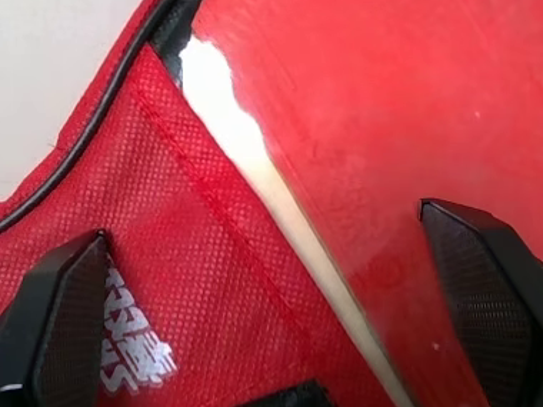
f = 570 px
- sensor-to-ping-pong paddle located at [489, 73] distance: 15.1 cm
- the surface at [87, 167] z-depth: 14.2 cm
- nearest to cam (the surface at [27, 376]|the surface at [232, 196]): The surface at [27, 376]
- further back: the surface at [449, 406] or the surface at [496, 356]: The surface at [449, 406]
